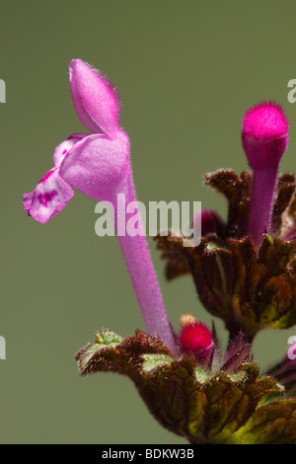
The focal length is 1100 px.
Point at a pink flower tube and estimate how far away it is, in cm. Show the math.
Location: (101, 184)
Edges: (71, 62), (175, 352)
Size in pixels = √((175 - 71)² + (352 - 62)²) = 308 px
Real size ≈ 1.6 cm
Depth = focal length · real size / size in pixels = 1100 · 1.6 / 308 = 5.7 cm
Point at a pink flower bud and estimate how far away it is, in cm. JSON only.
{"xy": [263, 161], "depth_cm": 5.8}
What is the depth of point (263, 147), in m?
0.057
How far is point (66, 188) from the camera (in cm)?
5.5
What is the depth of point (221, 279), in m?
0.058
